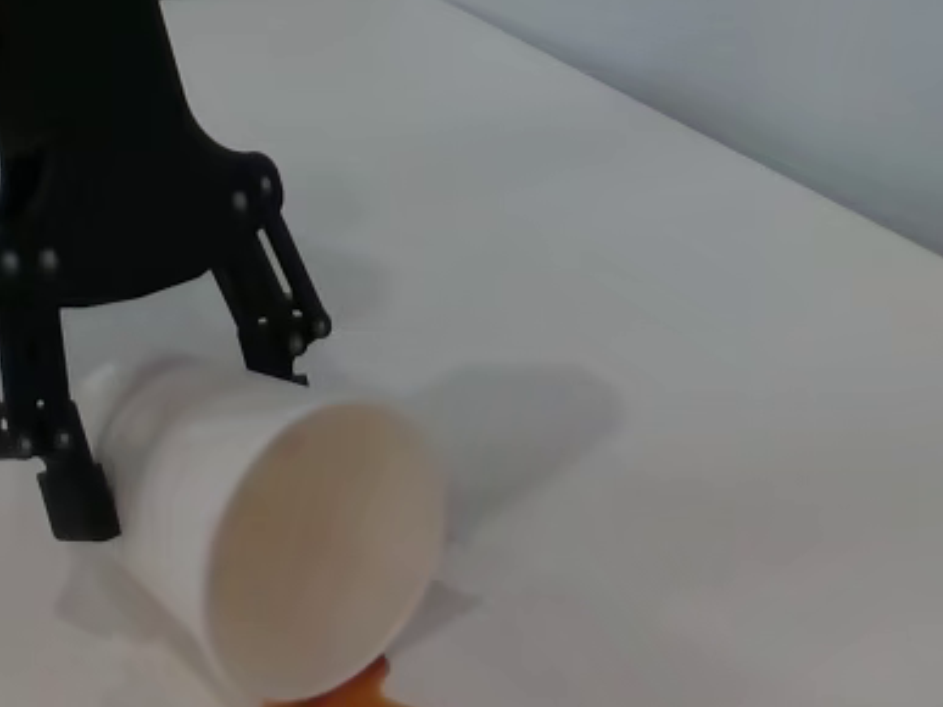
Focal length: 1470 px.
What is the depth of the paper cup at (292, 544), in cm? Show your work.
Real size ≈ 7.2 cm
Edges: (118, 503), (432, 577)
Size in the image = sqrt((432 - 118)^2 + (577 - 503)^2) = 323 px
Distance = focal length * real size / size in the image = 1470 * 7.2 / 323 = 32.8 cm
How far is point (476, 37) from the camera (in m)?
0.74
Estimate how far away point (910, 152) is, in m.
0.52
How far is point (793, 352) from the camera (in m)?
0.46
